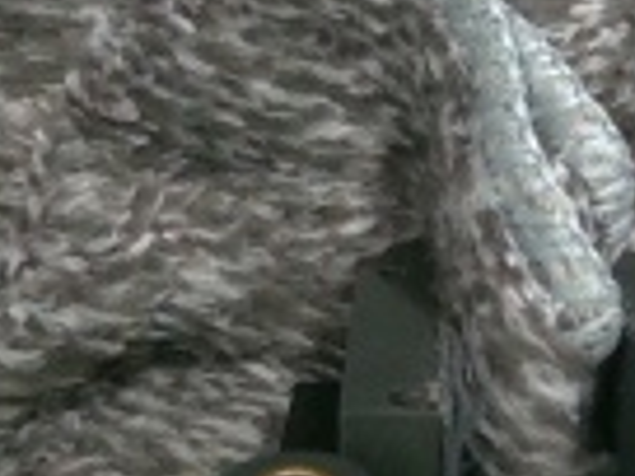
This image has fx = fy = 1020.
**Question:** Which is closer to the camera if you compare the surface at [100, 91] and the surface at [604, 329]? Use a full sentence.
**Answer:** Between the surface at [100, 91] and the surface at [604, 329], the one closer to the camera is the surface at [604, 329].

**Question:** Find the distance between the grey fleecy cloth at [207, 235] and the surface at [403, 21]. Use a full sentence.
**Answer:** distance from the grey fleecy cloth at [207, 235] to the surface at [403, 21] is roughly 2.9 centimeters

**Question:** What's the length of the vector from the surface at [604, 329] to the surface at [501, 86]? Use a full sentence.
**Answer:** The estimated distance from the surface at [501, 86] to the surface at [604, 329] is 2.3 centimeters.

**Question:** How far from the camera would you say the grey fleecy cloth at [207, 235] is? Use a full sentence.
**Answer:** Relative to the camera, the grey fleecy cloth at [207, 235] sits at a depth of 10.2 centimeters.

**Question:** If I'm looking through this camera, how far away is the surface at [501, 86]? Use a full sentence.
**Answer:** The z-distance from the camera to the surface at [501, 86] is 8.8 centimeters.

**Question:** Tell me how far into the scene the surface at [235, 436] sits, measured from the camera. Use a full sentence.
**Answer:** The surface at [235, 436] appears at a camera distance of 9.9 centimeters.

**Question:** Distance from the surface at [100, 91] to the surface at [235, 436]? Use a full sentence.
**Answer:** The estimated distance from the surface at [100, 91] to the surface at [235, 436] is 3.9 centimeters.

